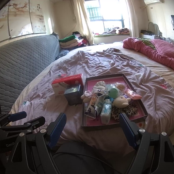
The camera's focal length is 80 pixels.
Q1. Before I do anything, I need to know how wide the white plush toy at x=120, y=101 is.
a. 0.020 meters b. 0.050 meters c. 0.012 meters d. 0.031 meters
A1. b

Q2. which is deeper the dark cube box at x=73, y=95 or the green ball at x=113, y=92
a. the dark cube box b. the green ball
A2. a

